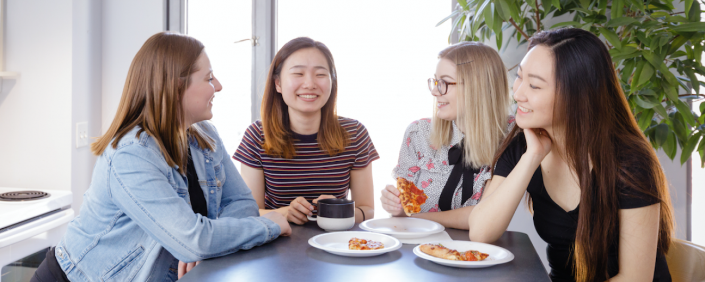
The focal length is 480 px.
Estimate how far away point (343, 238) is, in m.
1.262
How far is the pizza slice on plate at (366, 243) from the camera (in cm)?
121.3
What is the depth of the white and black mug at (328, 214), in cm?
140.2
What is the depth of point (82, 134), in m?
2.631
